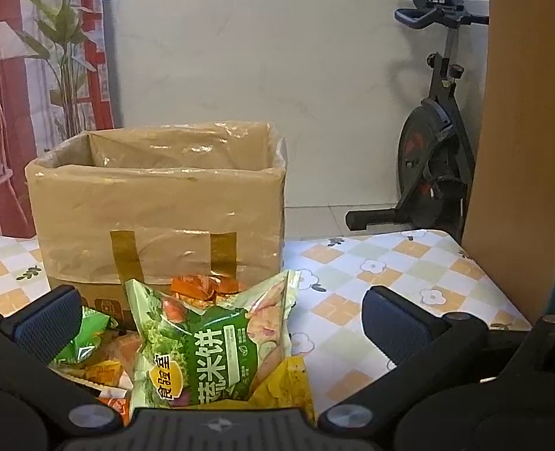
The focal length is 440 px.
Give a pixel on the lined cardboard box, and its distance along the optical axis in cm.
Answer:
(158, 203), 44.6 cm

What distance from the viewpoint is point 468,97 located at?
5.458ft

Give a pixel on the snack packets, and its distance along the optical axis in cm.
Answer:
(211,356), 33.5 cm

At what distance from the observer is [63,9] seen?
123.1cm

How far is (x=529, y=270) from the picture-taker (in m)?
0.580

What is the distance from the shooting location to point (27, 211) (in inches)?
50.37

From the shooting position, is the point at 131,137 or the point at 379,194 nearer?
the point at 131,137

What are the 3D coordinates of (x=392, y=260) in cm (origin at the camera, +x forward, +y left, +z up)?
(70.2, -18.7, -5.9)

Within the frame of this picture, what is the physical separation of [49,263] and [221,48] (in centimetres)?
143.4

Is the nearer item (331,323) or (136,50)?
(331,323)

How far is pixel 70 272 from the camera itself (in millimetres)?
487

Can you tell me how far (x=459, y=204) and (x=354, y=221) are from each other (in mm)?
636

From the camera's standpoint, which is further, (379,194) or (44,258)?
(379,194)

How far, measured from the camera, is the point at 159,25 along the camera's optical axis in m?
1.621

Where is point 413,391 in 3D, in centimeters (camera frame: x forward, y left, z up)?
(6.8, -2.3, -2.8)

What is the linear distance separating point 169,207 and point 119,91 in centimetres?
148.9

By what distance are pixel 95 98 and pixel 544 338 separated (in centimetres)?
164.5

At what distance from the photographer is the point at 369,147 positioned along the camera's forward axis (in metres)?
1.938

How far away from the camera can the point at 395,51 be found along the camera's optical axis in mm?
1748
